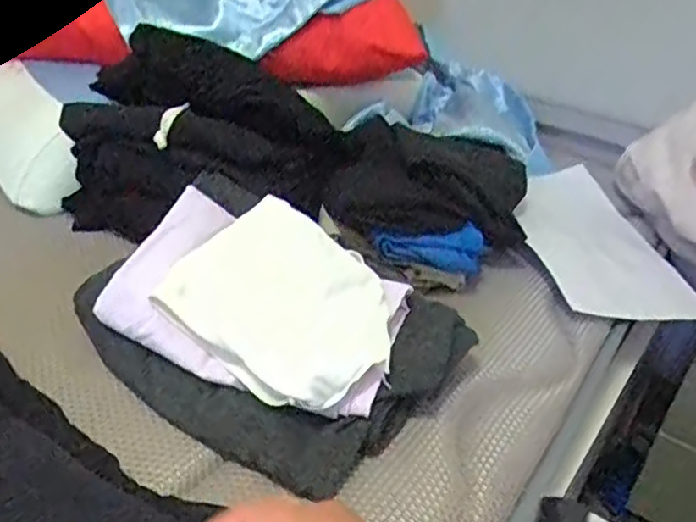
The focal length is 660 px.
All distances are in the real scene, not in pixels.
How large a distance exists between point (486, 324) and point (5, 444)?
1.307ft

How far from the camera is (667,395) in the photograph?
30.44 inches

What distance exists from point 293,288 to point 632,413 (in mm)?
547

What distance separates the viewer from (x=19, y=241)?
66.3cm

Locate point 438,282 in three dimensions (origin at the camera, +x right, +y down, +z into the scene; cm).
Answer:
(8.9, 2.1, 65.7)

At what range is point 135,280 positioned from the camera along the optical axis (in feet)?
1.632

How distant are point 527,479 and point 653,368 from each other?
1.107 ft

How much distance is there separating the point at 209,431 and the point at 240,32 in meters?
0.484

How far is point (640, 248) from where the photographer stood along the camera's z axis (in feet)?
2.484

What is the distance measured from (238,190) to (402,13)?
36.1 centimetres

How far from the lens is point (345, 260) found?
0.519 meters

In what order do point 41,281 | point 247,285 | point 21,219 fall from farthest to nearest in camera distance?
point 21,219 > point 41,281 > point 247,285

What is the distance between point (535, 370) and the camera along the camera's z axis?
592mm

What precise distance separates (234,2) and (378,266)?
0.369 metres

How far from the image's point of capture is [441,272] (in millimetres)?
646

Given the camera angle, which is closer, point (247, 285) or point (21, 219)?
point (247, 285)

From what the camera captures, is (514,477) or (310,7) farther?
(310,7)

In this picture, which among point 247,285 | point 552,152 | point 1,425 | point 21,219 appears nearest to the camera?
point 1,425

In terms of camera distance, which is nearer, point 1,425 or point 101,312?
point 1,425

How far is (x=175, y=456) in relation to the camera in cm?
46.0

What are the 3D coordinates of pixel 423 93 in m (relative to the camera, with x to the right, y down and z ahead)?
(0.103, -0.226, 0.899)

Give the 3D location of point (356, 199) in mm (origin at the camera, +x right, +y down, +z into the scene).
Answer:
(7, -57, 619)

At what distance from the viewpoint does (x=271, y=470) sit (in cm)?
44.8
